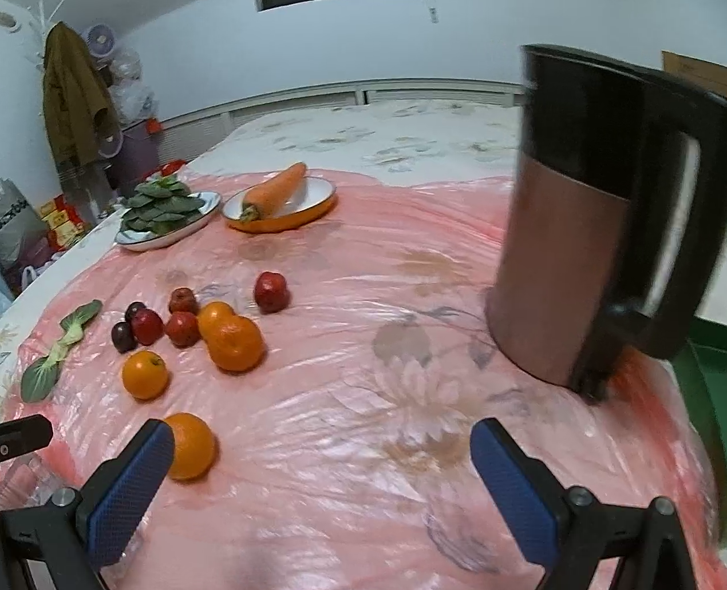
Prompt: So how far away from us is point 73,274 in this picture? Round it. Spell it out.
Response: Forty-four centimetres

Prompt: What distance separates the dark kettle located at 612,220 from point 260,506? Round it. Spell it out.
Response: Twenty-six centimetres

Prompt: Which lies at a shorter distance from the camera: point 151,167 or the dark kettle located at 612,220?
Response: The dark kettle located at 612,220

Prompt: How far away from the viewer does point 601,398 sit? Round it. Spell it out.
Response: Twenty-two centimetres

